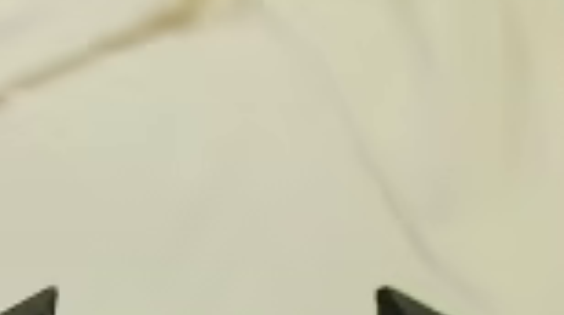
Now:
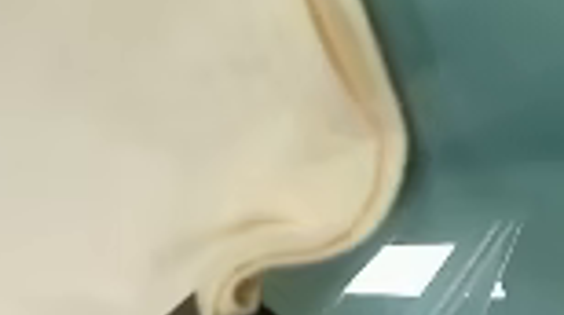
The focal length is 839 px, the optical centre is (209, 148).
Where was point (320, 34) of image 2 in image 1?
out of view
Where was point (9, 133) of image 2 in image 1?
out of view
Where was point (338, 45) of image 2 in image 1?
out of view
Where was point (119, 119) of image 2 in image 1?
out of view
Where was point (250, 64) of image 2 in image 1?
out of view
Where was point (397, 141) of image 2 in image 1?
out of view
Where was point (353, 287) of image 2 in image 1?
out of view
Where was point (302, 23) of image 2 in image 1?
out of view
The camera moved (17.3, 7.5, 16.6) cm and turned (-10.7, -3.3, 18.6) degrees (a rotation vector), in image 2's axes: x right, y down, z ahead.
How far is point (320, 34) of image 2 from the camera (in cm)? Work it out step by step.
Match in image 1: out of view, so can't triangulate
Estimated depth ~ 16.2 cm
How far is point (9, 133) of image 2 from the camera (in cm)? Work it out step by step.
Match in image 1: out of view, so can't triangulate
Estimated depth ~ 22.4 cm
